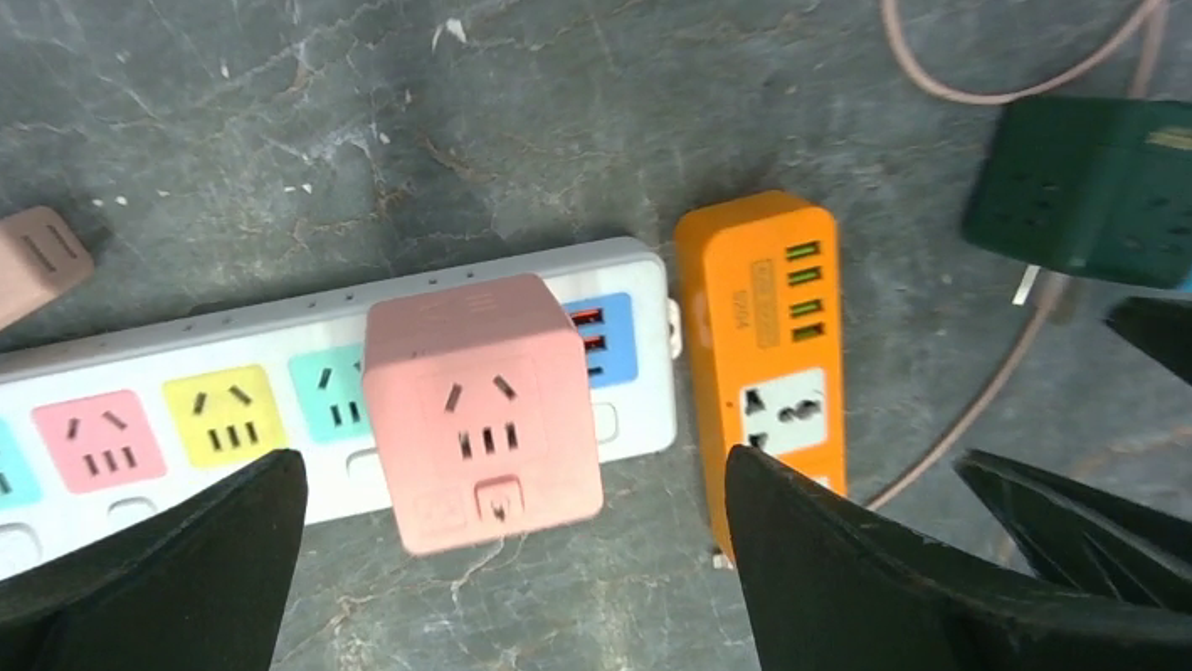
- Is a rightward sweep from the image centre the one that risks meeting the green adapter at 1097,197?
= yes
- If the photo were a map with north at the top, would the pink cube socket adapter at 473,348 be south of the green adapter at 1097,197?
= yes
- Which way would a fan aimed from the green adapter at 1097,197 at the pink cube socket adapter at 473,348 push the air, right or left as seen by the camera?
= left
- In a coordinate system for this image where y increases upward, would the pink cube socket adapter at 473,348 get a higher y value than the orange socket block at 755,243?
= no
